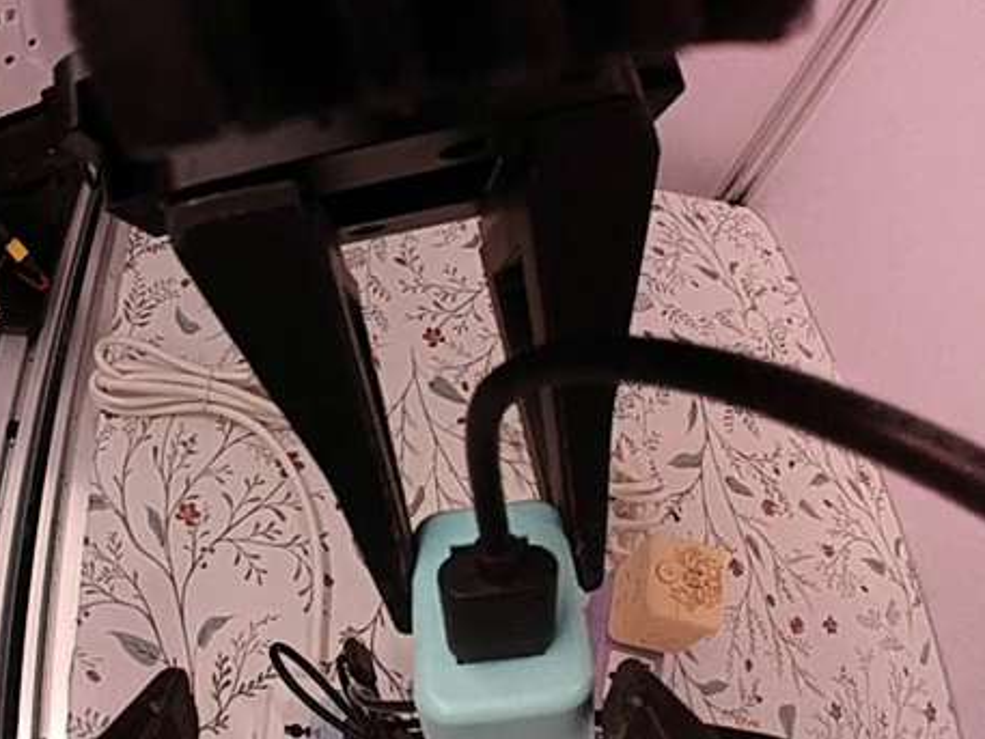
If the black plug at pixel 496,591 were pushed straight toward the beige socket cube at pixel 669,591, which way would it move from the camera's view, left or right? right
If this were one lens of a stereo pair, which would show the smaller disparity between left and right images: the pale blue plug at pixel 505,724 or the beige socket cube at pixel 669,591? the beige socket cube
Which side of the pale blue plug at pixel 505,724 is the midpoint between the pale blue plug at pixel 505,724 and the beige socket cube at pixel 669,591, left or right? right
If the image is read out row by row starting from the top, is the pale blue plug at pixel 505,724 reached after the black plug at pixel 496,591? yes
